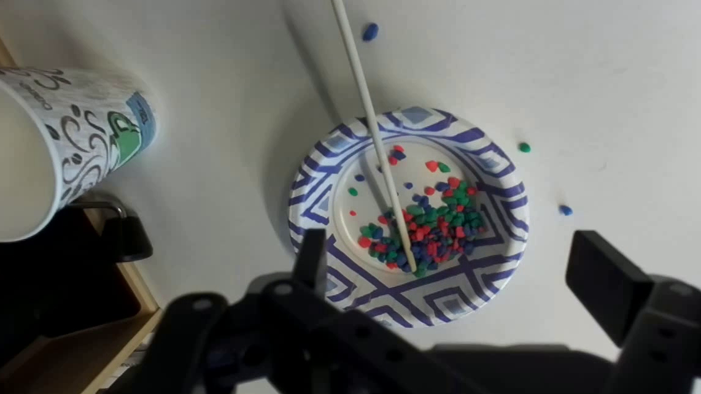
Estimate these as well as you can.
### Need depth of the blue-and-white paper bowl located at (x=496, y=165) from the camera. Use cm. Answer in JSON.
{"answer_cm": 25.7}

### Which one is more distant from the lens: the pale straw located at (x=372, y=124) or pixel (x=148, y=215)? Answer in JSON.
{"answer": "pixel (x=148, y=215)"}

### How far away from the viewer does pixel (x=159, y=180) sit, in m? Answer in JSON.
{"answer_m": 0.332}

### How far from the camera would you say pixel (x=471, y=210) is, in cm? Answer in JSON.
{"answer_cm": 30.3}

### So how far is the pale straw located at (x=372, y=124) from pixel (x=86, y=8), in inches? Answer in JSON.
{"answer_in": 8.0}

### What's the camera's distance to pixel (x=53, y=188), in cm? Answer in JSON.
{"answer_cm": 21.6}

